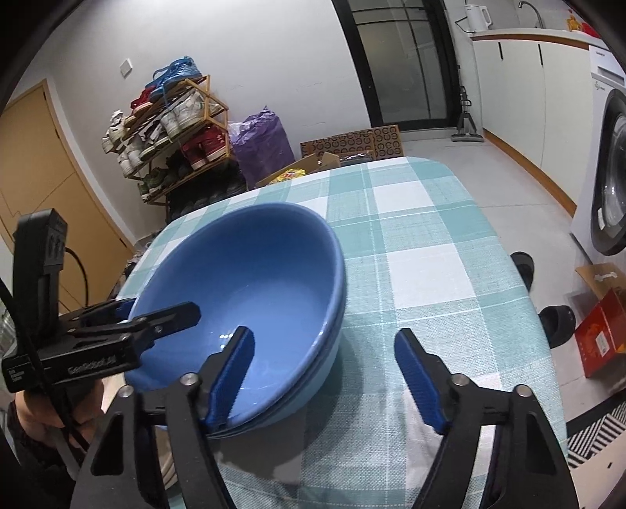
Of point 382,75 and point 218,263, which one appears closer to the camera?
point 218,263

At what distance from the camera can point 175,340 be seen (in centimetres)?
16.4

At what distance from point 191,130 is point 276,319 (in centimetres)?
105.8

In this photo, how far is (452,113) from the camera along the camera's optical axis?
4.441 feet

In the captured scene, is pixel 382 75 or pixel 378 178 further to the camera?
pixel 382 75

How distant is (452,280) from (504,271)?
0.06m

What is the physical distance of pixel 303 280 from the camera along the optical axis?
182mm

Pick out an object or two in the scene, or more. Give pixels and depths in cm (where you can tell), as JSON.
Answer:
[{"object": "bag", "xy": [262, 141], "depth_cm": 82.1}, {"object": "box", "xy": [603, 333]}]

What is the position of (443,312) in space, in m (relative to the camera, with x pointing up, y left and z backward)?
(-0.036, -0.100, -0.183)

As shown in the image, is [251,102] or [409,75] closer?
[251,102]

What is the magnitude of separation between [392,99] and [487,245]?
171.2 centimetres

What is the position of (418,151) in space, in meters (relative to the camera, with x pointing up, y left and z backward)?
(0.815, -0.643, -1.414)

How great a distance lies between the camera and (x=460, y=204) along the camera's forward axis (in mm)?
269

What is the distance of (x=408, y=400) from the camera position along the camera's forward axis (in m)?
0.14

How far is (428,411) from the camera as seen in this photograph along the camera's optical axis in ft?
0.23

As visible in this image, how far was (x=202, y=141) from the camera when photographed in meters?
0.84

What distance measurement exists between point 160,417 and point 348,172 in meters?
0.43

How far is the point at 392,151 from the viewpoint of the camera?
39.86 inches
